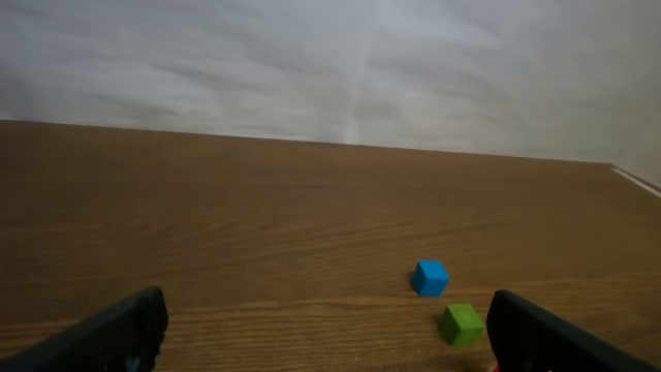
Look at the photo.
### how far do my fingers have to go to hit the green cube at (x=462, y=326), each way
114 mm right, 168 mm down and 146 mm forward

### Along the tool's pointing axis, how far past the tip is the blue cube at (x=430, y=279)?
201 mm

### Is the gripper more to the left than the blue cube at (x=430, y=279) is? Reply YES or NO.
YES

